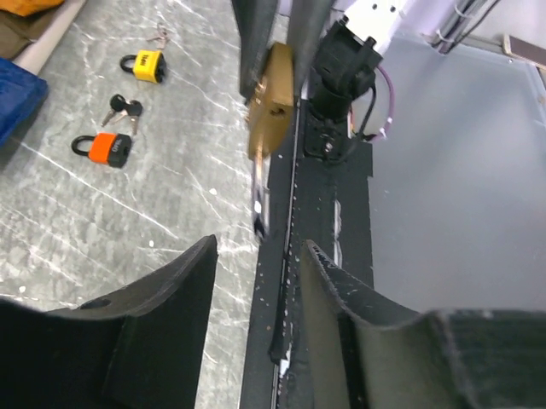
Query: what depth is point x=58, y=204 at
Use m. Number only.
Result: 0.414
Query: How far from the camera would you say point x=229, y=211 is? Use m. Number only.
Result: 0.452
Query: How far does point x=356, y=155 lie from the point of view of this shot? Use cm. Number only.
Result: 53.2
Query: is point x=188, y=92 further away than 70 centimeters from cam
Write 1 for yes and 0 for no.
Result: 0
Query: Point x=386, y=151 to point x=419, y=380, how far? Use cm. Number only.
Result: 55.2
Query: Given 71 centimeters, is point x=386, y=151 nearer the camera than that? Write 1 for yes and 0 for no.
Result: 1
